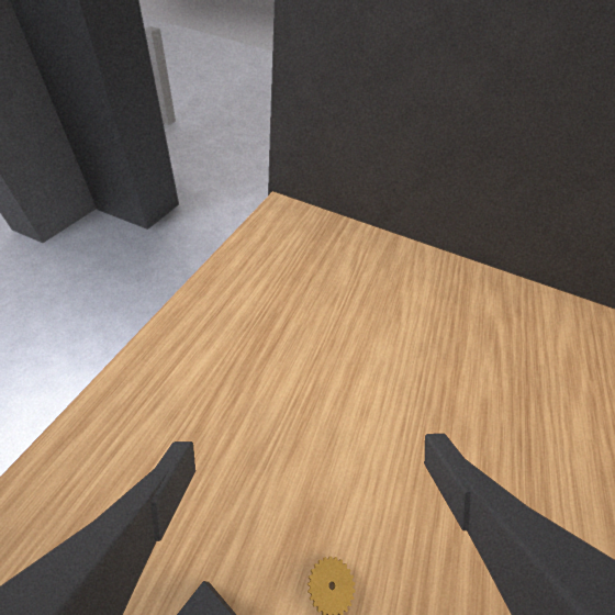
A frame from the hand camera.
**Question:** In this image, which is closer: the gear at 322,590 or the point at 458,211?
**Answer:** The gear at 322,590.

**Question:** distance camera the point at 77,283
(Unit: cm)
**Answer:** ~140.7 centimetres.

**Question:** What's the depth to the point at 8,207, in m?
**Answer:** ~1.418 metres.

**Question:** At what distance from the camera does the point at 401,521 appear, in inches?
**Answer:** ~15.1 inches.

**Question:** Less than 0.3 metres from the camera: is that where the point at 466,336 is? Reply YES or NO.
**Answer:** NO.

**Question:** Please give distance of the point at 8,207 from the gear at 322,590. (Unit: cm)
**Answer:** ~181.6 centimetres.

